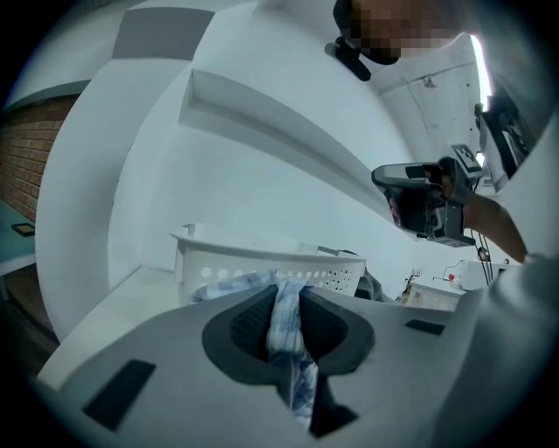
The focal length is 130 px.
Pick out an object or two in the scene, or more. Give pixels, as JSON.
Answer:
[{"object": "blue-and-white checked cloth", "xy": [286, 325]}, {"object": "white perforated basket", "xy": [261, 262]}, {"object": "white table", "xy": [114, 301]}]

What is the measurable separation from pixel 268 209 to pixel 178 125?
46.6 cm

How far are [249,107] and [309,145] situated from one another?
0.341 metres

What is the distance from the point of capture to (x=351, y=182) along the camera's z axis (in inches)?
31.67

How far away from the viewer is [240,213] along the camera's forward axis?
0.466 m

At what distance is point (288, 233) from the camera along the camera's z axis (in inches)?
22.46

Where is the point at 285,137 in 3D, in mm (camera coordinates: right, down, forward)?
(17, -390, 544)

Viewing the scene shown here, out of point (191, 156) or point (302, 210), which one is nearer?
point (191, 156)

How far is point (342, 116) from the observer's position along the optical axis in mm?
512

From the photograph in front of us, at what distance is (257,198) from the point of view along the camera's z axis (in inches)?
19.46

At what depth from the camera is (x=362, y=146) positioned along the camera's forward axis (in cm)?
59.0

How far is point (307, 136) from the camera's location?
58.5 centimetres

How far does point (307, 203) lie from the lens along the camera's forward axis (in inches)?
24.33

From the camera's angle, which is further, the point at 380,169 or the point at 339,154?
the point at 339,154

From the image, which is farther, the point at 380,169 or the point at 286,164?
the point at 286,164

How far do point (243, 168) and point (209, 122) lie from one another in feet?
0.732

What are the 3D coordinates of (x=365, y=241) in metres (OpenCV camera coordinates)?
(0.660, 0.143, 0.929)

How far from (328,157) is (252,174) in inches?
18.51
